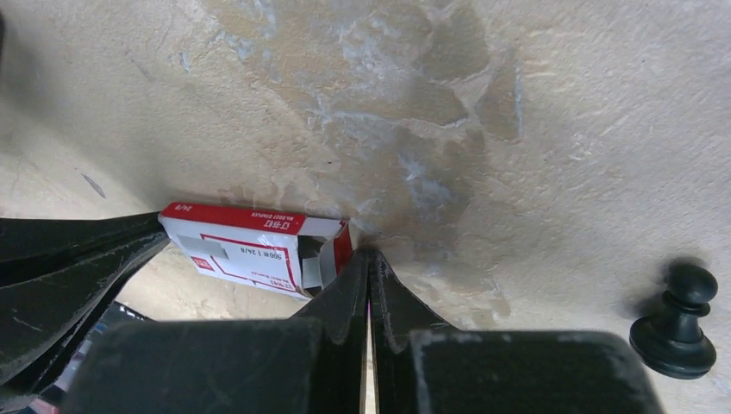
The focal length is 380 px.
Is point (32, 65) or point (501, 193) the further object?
point (32, 65)

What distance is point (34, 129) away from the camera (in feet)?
0.550

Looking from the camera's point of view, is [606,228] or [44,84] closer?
[606,228]

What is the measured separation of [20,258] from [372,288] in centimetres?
10.0

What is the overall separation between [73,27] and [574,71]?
0.499 feet

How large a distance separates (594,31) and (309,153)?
0.085 meters

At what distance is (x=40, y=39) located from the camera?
0.130 metres

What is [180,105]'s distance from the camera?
0.130 m

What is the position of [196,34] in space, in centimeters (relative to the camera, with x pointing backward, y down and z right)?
(-10.9, -5.2, -5.2)

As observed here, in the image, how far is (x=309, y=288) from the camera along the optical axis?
6.05 inches

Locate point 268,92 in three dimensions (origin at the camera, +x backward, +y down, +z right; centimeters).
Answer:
(-11.5, -3.7, -3.2)

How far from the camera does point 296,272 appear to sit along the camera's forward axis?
148mm

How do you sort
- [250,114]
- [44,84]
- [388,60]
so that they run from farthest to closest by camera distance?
[44,84] > [250,114] > [388,60]

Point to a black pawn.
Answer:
[677, 323]

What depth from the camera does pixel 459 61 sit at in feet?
0.300

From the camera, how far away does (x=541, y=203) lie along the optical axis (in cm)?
11.0

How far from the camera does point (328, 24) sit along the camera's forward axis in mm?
95

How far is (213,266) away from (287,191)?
60 mm
